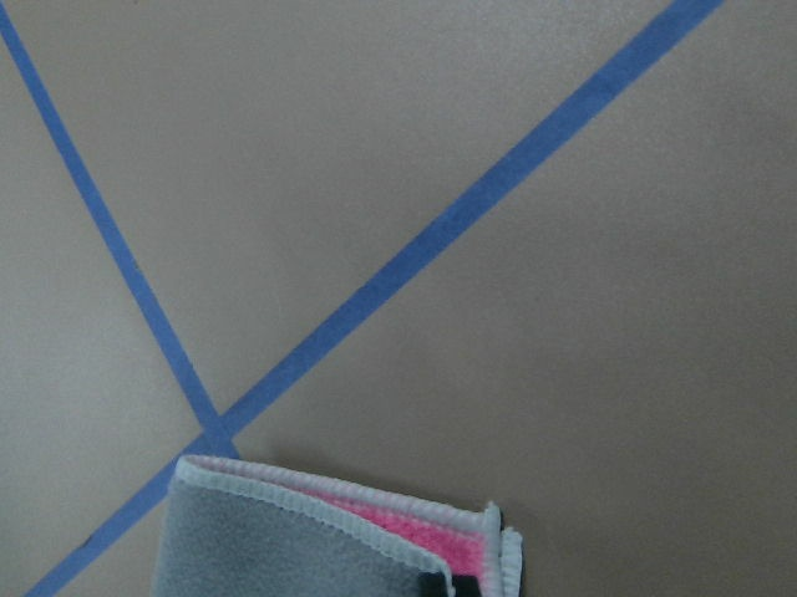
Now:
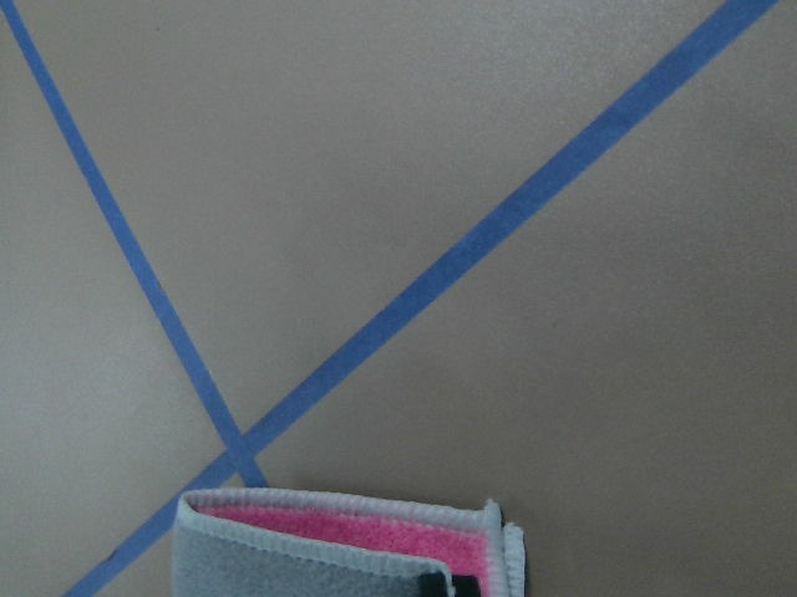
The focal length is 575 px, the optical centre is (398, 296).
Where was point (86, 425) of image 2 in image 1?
[62, 409]
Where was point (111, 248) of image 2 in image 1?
[88, 227]
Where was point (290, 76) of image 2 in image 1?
[270, 48]
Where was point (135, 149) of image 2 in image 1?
[112, 126]
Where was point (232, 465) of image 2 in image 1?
[209, 447]
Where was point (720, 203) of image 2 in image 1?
[706, 171]
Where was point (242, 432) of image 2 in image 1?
[219, 413]
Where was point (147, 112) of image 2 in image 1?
[125, 88]
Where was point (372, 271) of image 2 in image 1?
[352, 247]
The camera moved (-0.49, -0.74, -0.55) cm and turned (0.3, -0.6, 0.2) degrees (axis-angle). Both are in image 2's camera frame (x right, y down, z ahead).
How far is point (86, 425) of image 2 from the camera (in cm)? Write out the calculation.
Match in image 1: (62, 409)
Lens distortion: small
Without the rotation = (62, 409) rotated by (-0.3, 0.6, -0.2) degrees = (70, 413)
Parallax in x = 70 - 86 = -16 px
Pixels from centre = 70 - 398 = -328 px
Depth = (focal length * move right - pixels from centre * move ahead) / parallax = (575 * (-0.49) - (-328) * (-0.55)) / (-16) = (-281.75 - 180.4) / (-16) = -462.15 / (-16) = 28.9 cm
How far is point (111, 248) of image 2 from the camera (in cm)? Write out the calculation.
Match in image 1: (88, 227)
Lens distortion: small
Without the rotation = (88, 227) rotated by (-0.3, 0.6, -0.2) degrees = (96, 231)
Parallax in y = 231 - 248 = -17 px
Pixels from centre = 231 - 296 = -65 px
Depth = (focal length * move down - pixels from centre * move ahead) / parallax = (575 * (-0.74) - (-65) * (-0.55)) / (-17) = (-425.5 - 35.75) / (-17) = -461.25 / (-17) = 27.1 cm
